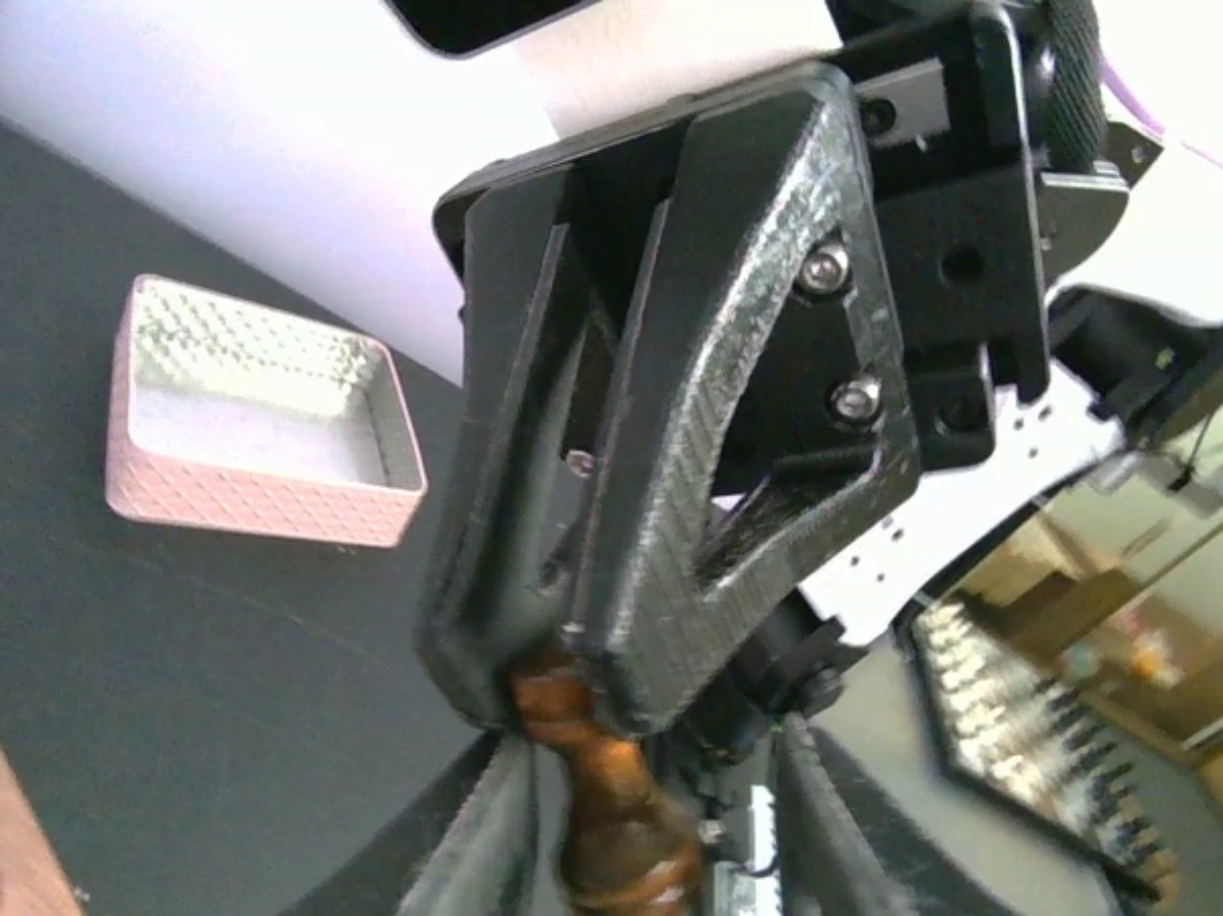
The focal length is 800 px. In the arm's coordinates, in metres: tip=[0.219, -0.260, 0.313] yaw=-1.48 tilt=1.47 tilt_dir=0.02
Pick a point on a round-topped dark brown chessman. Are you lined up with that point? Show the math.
Round-topped dark brown chessman: pixel (630, 864)
Where the gripper would land if lowered straight down: (659, 767)
Offset right in the picture ≈ 0.000 m
Offset up in the picture ≈ -0.010 m
Picture right, in the arm's axes = (cos(yaw), sin(yaw)) = (cos(-1.48), sin(-1.48)) = (0.091, -0.996)
Picture up, in the arm's axes = (-sin(yaw), cos(yaw)) = (0.996, 0.091)
Move = offset right * picture right + offset up * picture up = 0.000 * (0.091, -0.996) + (-0.010) * (0.996, 0.091) = (-0.010, -0.001) m
New position = tip + move = (0.219, -0.260) + (-0.010, -0.001) = (0.209, -0.261) m
Distance to move = sqrt((-0.010)^2 + (-0.001)^2) = 0.010 m
Lined up (within 0.02 m)? 0.010 < 0.02, so yes
